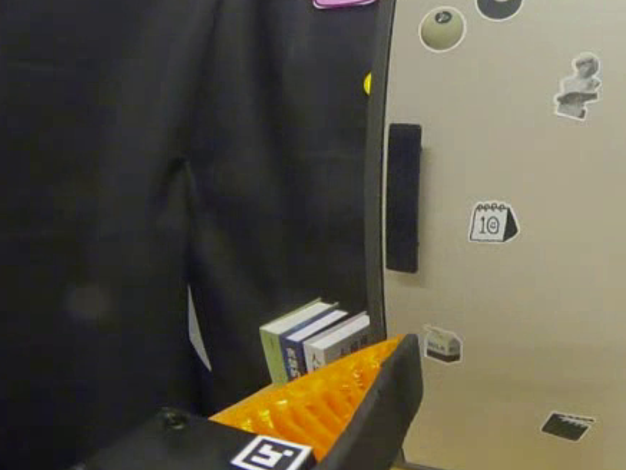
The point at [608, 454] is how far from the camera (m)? About 0.399 m
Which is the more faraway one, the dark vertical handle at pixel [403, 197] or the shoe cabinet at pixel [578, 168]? The dark vertical handle
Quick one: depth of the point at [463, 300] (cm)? About 42.5 cm
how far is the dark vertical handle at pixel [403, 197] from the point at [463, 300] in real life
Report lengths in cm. About 12.5 cm
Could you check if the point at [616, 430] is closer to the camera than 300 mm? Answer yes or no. No
